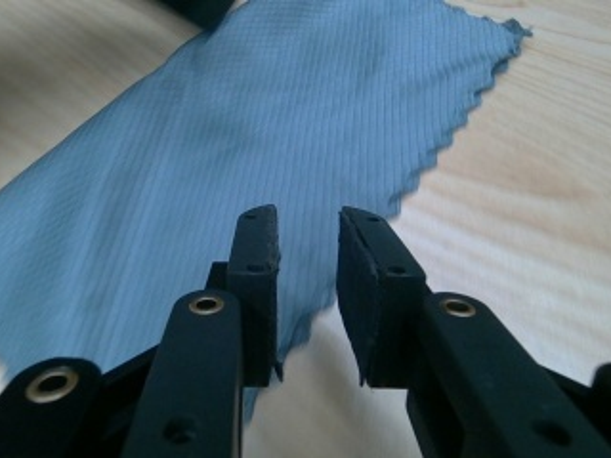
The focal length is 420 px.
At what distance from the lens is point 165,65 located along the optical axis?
0.620ft

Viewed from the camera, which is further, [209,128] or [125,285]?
[209,128]

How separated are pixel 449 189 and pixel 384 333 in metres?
0.094

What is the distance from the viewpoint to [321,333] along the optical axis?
0.125 m

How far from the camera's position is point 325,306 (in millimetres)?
129

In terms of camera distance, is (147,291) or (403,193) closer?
(147,291)

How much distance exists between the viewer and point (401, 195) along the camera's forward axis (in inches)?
5.94

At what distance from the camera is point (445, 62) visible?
7.53 inches

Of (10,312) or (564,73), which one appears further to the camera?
(564,73)

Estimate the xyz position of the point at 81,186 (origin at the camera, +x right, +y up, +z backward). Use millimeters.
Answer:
(-86, 16, -152)

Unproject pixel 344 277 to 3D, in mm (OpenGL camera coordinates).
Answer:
(9, -11, -95)

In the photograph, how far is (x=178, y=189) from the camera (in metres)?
0.151

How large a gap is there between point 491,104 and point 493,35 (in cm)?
4.7

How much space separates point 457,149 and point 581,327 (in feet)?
0.239

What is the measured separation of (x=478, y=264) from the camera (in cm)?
13.7

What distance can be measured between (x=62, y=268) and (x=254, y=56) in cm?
12.4

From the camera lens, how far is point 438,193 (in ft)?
0.499
